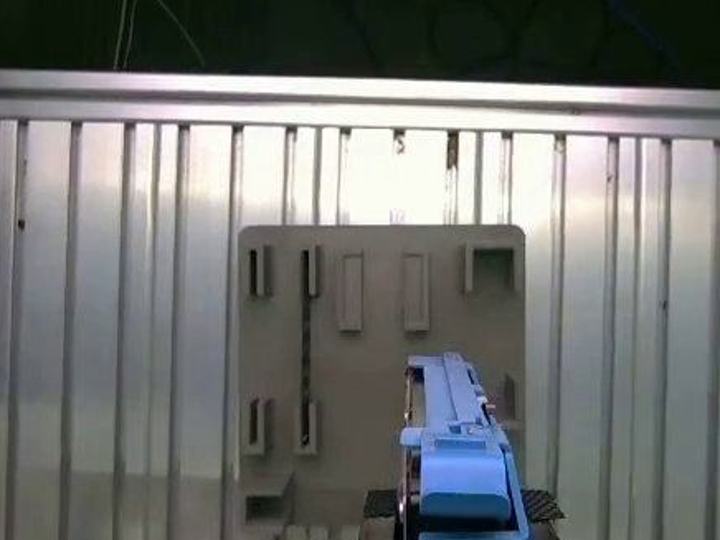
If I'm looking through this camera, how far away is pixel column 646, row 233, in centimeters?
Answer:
That's 47.3 centimeters.
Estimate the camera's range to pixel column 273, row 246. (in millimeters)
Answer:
Looks like 481 millimeters.
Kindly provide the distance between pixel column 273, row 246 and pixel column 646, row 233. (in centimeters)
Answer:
My estimate is 27.6 centimeters.
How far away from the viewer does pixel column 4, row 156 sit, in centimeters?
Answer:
Looks like 50.4 centimeters.
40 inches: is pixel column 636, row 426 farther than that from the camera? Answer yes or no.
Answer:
No
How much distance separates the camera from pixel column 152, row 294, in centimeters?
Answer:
It's about 50.0 centimeters away.
